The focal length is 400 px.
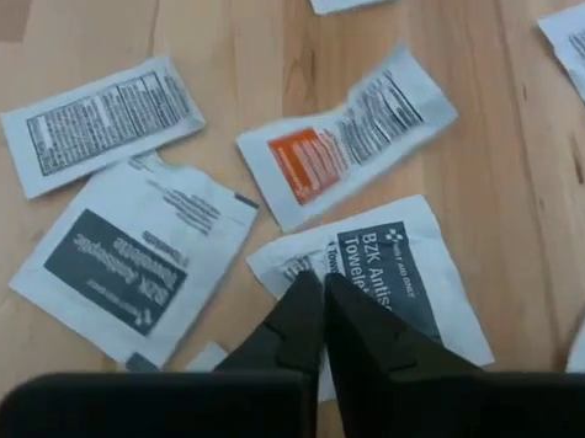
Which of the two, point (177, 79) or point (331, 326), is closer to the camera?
point (331, 326)

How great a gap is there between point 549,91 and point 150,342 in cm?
13.1

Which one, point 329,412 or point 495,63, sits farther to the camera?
point 495,63

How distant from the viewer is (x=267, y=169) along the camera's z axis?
10.8cm

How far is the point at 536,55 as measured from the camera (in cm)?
12.1

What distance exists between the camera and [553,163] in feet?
0.369

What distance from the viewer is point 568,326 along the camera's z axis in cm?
10.2

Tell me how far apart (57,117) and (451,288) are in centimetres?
11.7

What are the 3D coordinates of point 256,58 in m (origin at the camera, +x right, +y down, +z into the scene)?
(-0.011, -0.047, 0.117)

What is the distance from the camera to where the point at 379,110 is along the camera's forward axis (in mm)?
113

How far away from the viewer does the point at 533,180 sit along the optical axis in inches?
4.37

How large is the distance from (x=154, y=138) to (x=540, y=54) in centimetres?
11.6

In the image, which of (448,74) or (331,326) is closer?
(331,326)

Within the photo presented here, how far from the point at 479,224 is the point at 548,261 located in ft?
0.065

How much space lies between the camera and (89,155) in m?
0.107

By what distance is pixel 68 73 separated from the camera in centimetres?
11.3

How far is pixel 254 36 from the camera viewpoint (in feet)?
0.389

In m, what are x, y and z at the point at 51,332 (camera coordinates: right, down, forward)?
(-0.060, 0.028, 0.096)

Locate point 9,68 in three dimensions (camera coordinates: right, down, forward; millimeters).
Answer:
(-82, -44, 113)

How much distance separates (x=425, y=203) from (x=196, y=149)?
64 mm

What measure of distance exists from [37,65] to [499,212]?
0.449ft
